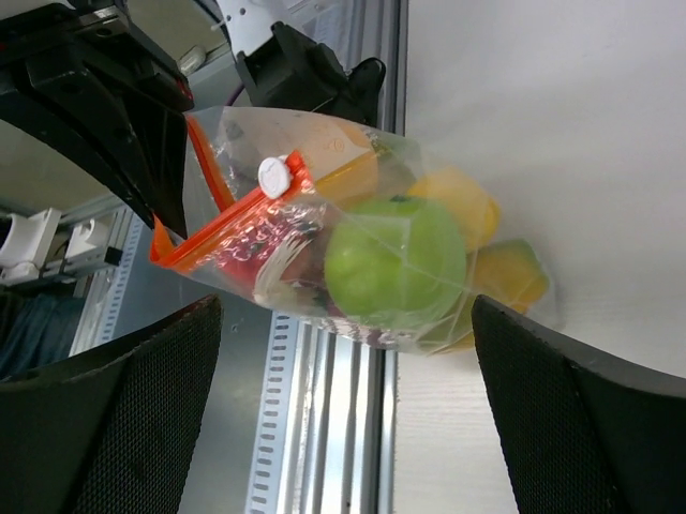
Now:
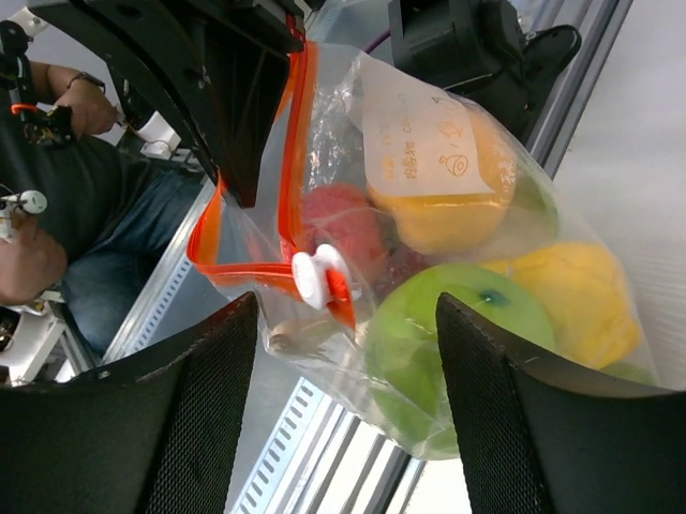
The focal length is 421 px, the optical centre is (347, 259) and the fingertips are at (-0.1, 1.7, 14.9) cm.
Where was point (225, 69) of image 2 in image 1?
[139, 130]
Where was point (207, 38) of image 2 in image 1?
[125, 104]
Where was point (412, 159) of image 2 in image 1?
[305, 156]
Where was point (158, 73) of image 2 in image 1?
[89, 139]
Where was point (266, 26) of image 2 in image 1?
[165, 88]
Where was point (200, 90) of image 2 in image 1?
[129, 144]
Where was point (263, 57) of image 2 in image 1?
[166, 114]
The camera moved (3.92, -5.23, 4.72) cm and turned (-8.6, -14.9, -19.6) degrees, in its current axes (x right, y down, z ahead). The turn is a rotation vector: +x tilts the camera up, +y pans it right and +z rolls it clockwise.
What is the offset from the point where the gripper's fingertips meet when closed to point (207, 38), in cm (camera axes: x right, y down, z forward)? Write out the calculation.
Same point in image 1: (125, 104)
Lens distortion: small
Corrected for the turn = (125, 104) rotated by (8.6, 14.9, 19.6) degrees = (310, -4)
Disparity in x = 310 − 207 = 103 px
Pixels from centre = 310 − 347 = -37 px
Depth = (focal length × move right − pixels from centre × move ahead) / disparity = (421 × 3.92 − (-37) × 4.72) / 103 = (1650.32 − (-174.64)) / 103 = 1824.96 / 103 = 17.7 cm
Right of the camera ≈ -6.0 cm
Down from the camera ≈ -9.5 cm
Offset = (right, down, depth) − fingertips = (-6.0, -9.5, 17.7) − (-0.1, 1.7, 14.9) = (-5.9, -11.2, 2.8) cm
Between the fingers? no
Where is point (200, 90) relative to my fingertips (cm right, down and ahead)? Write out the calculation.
Same point in image 1: (129, 144)
Lens distortion: small
Corrected for the turn = (129, 144) rotated by (8.6, 14.9, 19.6) degrees = (302, 38)
Disparity in x = 302 − 200 = 102 px
Pixels from centre = 302 − 347 = -45 px
Depth = (focal length × move right − pixels from centre × move ahead) / disparity = (421 × 3.92 − (-45) × 4.72) / 102 = (1650.32 − (-212.4)) / 102 = 1862.72 / 102 = 18.3 cm
Right of the camera = (x − centre x) × depth / focal length = (200 − 347) × 18.3 / 421 = -6.4 cm
Down from the camera = (y − centre y) × depth / focal length = (90 − 259) × 18.3 / 421 = -7.3 cm
Offset = (right, down, depth) − fingertips = (-6.4, -7.3, 18.3) − (-0.1, 1.7, 14.9) = (-6.3, -9.0, 3.4) cm
Between the fingers? no
